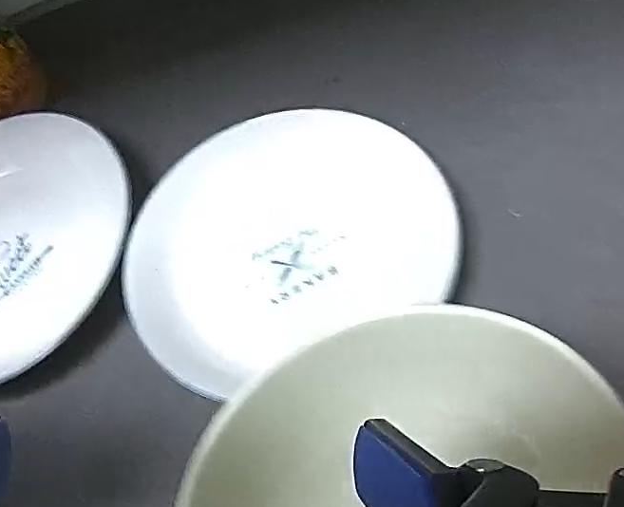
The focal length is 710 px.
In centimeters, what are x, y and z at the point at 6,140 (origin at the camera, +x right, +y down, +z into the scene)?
(-20.4, -7.8, 43.7)

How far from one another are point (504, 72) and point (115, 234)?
0.253 metres

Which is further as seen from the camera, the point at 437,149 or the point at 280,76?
the point at 280,76

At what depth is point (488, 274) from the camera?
1.144 ft

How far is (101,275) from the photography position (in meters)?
0.360

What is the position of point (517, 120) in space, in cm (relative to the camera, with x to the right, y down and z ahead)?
(12.1, -7.6, 39.4)

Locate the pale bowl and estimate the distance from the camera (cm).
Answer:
[288,485], 25.1 cm

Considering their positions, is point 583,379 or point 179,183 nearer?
point 583,379

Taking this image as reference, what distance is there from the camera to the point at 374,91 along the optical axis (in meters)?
0.427

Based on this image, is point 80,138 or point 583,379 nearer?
point 583,379

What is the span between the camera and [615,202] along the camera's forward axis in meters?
0.354

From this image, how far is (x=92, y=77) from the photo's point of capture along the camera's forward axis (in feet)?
1.616

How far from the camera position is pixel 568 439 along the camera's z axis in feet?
0.736

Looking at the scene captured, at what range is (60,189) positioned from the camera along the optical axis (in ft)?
1.381

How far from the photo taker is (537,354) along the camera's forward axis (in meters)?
0.220

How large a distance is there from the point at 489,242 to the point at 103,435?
0.224 meters

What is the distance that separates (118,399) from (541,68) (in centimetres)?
31.5

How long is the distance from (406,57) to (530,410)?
27.0cm
